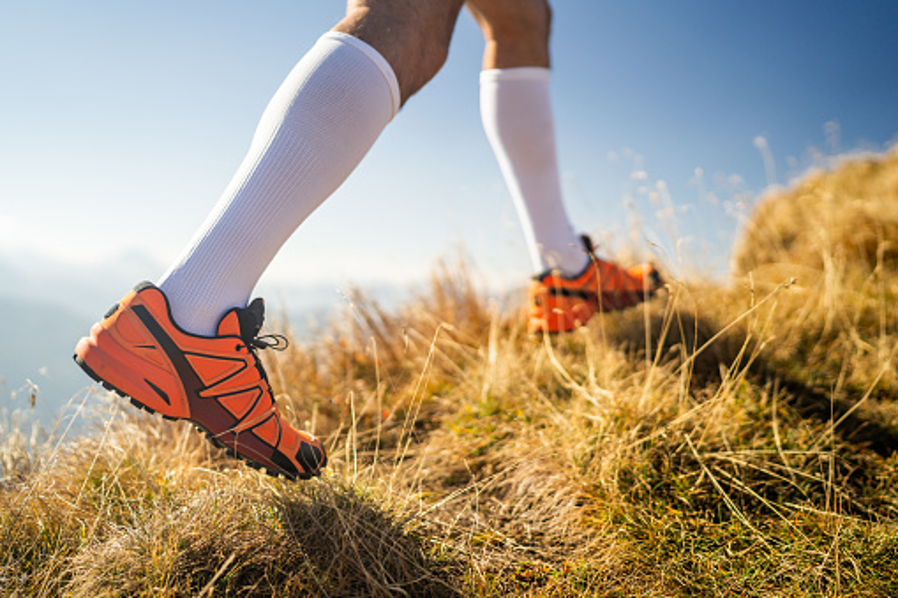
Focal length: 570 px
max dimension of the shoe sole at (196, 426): 0.28 meters
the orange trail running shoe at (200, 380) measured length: 0.27 meters
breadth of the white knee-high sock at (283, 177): 0.09 meters
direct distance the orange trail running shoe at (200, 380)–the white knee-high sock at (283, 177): 0.22 meters
